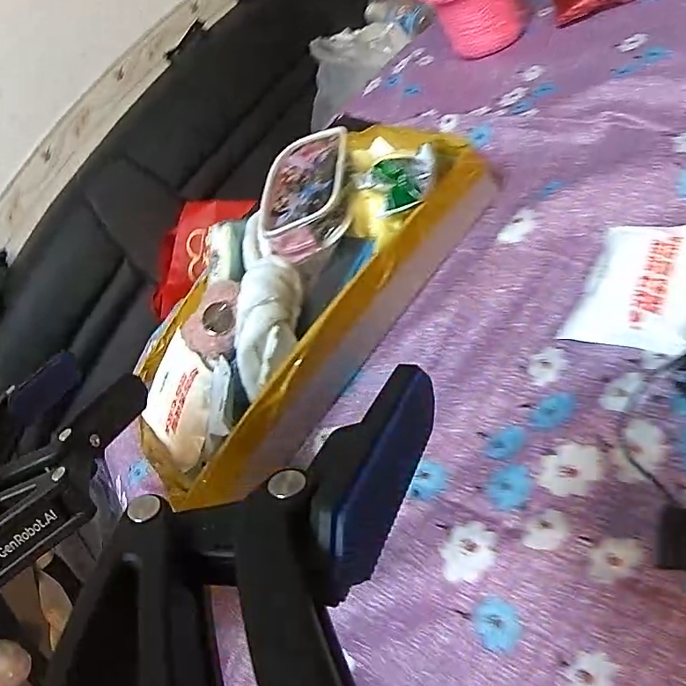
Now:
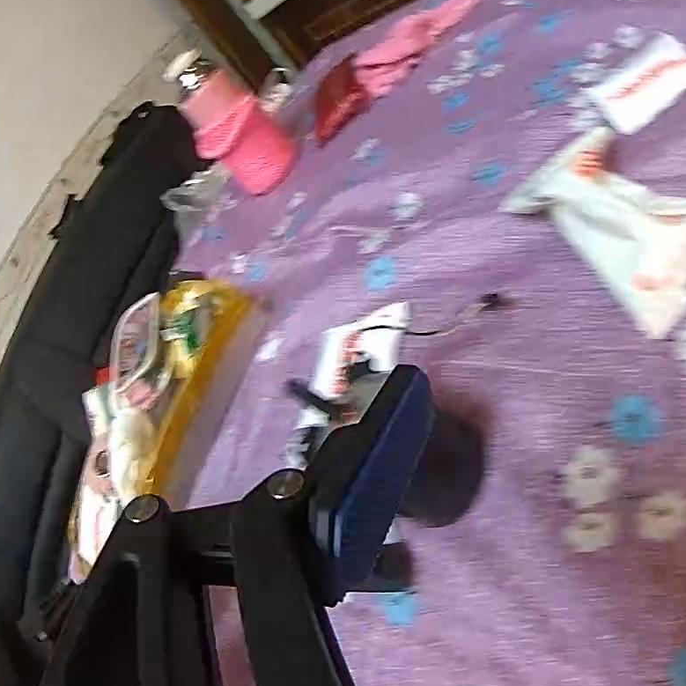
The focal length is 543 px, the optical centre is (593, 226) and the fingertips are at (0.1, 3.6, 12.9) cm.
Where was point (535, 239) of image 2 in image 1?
out of view
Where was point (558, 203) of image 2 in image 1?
out of view
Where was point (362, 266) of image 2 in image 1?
[670, 165]
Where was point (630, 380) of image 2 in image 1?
out of view
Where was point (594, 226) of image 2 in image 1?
out of view
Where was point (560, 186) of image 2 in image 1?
out of view
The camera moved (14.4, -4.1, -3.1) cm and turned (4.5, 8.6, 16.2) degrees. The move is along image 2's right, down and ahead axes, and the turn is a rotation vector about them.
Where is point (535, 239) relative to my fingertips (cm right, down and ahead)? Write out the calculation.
In image 1: out of view, so can't triangulate
Depth ≈ 30.2 cm
Right of the camera = (x − centre x) × depth / focal length = (535 − 593) × 30.2 / 543 = -3.2 cm
Down from the camera = (y − centre y) × depth / focal length = (239 − 226) × 30.2 / 543 = 0.7 cm
From the fingertips = (right, down, depth) − fingertips = (-3.2, 0.7, 30.2) − (0.1, 3.6, 12.9) = (-3.3, -2.9, 17.3) cm
Between the fingers? no
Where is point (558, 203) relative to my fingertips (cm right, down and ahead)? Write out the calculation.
In image 1: out of view, so can't triangulate
Depth ≈ 27.4 cm
Right of the camera = (x − centre x) × depth / focal length = (558 − 593) × 27.4 / 543 = -1.8 cm
Down from the camera = (y − centre y) × depth / focal length = (203 − 226) × 27.4 / 543 = -1.2 cm
From the fingertips = (right, down, depth) − fingertips = (-1.8, -1.2, 27.4) − (0.1, 3.6, 12.9) = (-1.9, -4.8, 14.5) cm
Between the fingers? no
